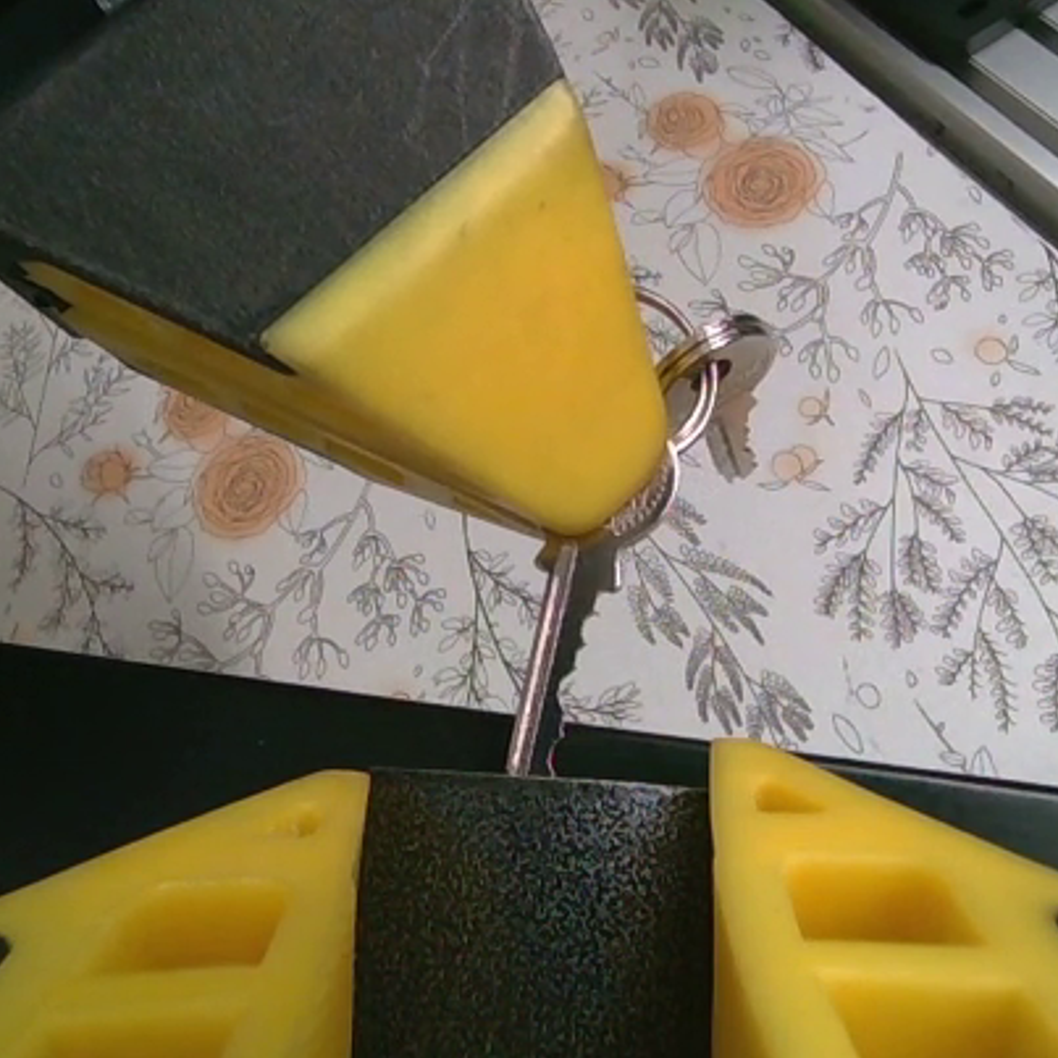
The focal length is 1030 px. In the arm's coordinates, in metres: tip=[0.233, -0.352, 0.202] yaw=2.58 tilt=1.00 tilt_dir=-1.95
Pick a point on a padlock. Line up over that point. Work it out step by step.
Padlock: at (539, 920)
Where the gripper would land: (527, 809)
Offset right in the image ~ 0.004 m
Offset up in the image ~ -0.010 m
Image right, in the arm's axes = (cos(yaw), sin(yaw)) = (cos(2.58), sin(2.58)) = (-0.846, 0.533)
Image up, in the arm's axes = (-sin(yaw), cos(yaw)) = (-0.533, -0.846)
Move = offset right * image right + offset up * image up = 0.004 * (-0.846, 0.533) + (-0.010) * (-0.533, -0.846) = (0.002, 0.011) m
Goal = tip + move = (0.233, -0.352) + (0.002, 0.011) = (0.235, -0.341) m
Length of the move = sqrt(0.002**2 + 0.011**2) = 0.011 m
Lined up already (within 0.02 m)? 0.011 < 0.02, so yes
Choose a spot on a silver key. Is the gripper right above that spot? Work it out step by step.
Silver key: at (552, 649)
Where the gripper would land: (527, 809)
Offset right in the image ~ 0.003 m
Offset up in the image ~ 0.015 m
Image right, in the arm's axes = (cos(yaw), sin(yaw)) = (cos(2.58), sin(2.58)) = (-0.846, 0.533)
Image up, in the arm's axes = (-sin(yaw), cos(yaw)) = (-0.533, -0.846)
Move = offset right * image right + offset up * image up = 0.003 * (-0.846, 0.533) + 0.015 * (-0.533, -0.846) = (-0.011, -0.011) m
Goal = tip + move = (0.233, -0.352) + (-0.011, -0.011) = (0.222, -0.363) m
Length of the move = sqrt((-0.011)**2 + (-0.011)**2) = 0.016 m
Lined up (within 0.02 m)? 0.016 < 0.02, so yes
